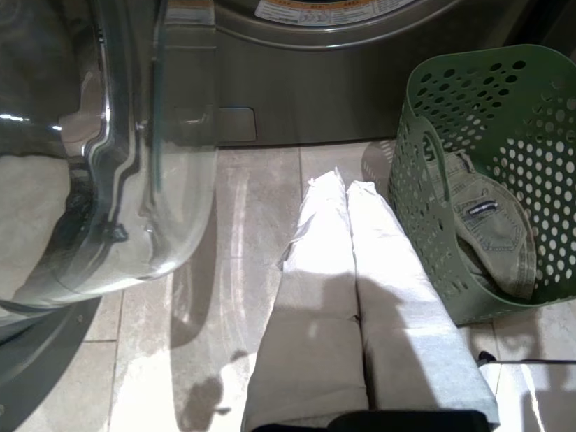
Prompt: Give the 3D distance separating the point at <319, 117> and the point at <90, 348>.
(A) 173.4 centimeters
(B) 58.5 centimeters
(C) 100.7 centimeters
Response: B

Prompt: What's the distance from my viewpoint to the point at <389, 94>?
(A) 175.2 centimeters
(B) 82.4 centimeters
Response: B

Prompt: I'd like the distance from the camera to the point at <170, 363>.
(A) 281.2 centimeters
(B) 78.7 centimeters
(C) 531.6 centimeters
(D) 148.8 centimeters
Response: B

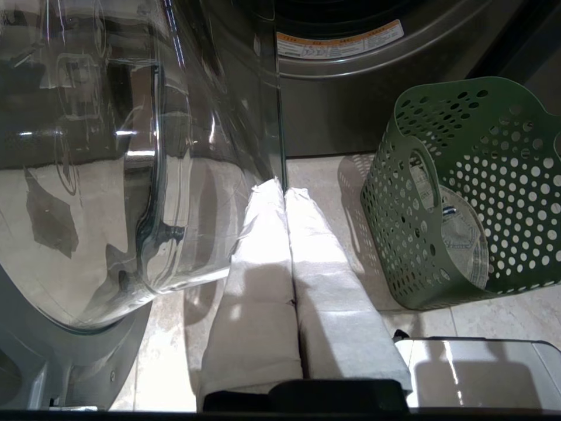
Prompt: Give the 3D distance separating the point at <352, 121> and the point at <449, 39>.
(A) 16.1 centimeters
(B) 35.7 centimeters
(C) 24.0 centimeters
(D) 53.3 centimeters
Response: C

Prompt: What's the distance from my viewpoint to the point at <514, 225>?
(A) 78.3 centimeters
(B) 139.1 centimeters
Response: A

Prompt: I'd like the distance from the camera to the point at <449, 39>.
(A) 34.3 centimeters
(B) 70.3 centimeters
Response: B

